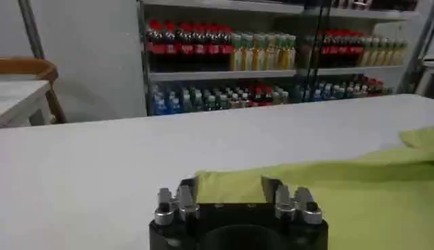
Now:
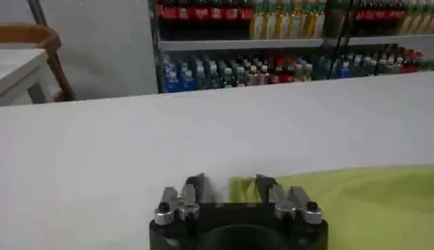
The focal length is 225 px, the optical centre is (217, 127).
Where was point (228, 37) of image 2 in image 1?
[211, 69]
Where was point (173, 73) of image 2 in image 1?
[162, 101]
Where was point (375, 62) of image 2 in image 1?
[343, 89]
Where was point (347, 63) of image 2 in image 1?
[319, 91]
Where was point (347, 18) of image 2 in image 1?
[314, 53]
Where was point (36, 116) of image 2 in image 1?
[48, 134]
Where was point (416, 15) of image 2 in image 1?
[373, 51]
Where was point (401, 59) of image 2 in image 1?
[365, 87]
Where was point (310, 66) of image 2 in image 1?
[286, 93]
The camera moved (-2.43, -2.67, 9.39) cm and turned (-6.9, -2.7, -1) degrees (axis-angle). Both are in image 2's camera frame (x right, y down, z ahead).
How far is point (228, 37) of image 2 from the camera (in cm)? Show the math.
In image 1: (211, 69)
Lens distortion: small
With the camera's turn undone = (211, 69) rotated by (6.9, 2.7, 1) degrees = (223, 39)
Disparity in x = 223 - 228 = -5 px, too small to triangulate
Estimated depth ≈ 110.6 cm
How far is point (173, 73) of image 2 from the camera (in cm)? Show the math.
In image 1: (162, 101)
Lens distortion: small
With the camera's turn undone = (162, 101) rotated by (6.9, 2.7, 1) degrees = (173, 73)
Disparity in x = 173 - 173 = 0 px, too small to triangulate
Estimated depth ≈ 114.7 cm
